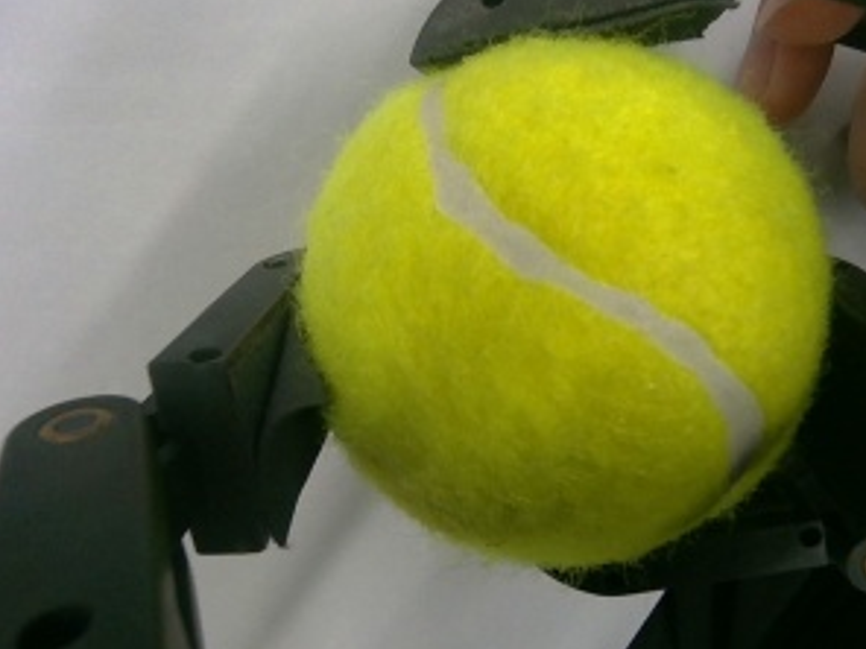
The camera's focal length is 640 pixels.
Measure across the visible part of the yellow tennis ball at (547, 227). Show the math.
Actual span ≈ 6.8 cm
Edges: (496, 47), (641, 556)
Span in pixels = sqrt((641 - 496)^2 + (556 - 47)^2) = 529 px
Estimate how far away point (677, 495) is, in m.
0.08
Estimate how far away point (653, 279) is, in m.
0.07
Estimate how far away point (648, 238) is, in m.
0.07
